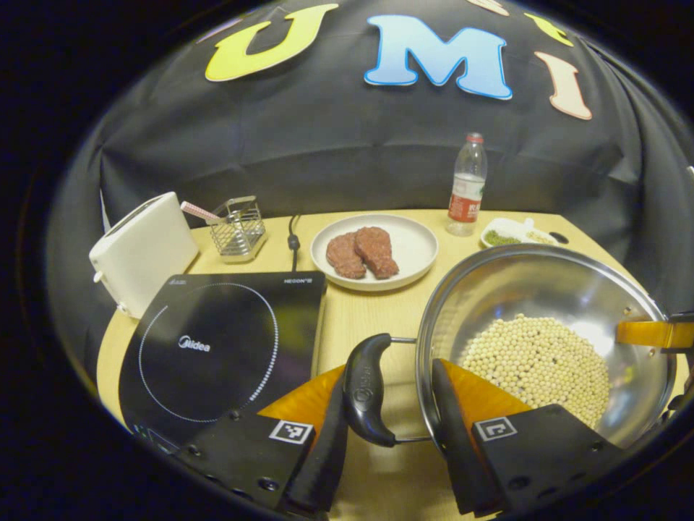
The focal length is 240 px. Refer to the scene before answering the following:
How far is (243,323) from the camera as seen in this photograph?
22.2 cm

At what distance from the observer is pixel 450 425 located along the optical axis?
6.5 centimetres

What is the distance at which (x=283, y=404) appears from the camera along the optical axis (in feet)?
0.299

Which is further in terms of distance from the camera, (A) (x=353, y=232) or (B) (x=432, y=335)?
(A) (x=353, y=232)

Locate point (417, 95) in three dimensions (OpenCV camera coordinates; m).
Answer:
(0.125, -0.398, 0.349)

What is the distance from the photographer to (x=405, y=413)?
170 millimetres

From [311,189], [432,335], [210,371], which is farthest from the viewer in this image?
[311,189]

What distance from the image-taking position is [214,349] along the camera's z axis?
192mm

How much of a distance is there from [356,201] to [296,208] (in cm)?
15.4

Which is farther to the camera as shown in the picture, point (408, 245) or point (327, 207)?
point (327, 207)

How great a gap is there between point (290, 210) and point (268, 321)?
16.09 inches

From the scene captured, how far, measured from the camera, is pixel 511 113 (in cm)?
32.3

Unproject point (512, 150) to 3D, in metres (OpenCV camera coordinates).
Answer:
(0.382, -0.313, 0.389)

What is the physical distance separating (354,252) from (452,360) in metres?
0.250

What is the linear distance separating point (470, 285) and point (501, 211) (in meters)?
0.474

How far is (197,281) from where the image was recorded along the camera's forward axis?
29.5 cm

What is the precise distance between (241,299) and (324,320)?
0.109 m

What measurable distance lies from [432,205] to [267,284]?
44.4 centimetres

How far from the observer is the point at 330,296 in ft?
1.060

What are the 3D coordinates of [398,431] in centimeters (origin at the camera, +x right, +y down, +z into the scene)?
(3.8, 18.1, 15.4)

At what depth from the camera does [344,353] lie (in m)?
0.240

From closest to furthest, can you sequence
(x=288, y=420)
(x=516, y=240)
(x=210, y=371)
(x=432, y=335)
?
(x=288, y=420), (x=432, y=335), (x=210, y=371), (x=516, y=240)

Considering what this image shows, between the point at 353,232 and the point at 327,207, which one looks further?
the point at 327,207
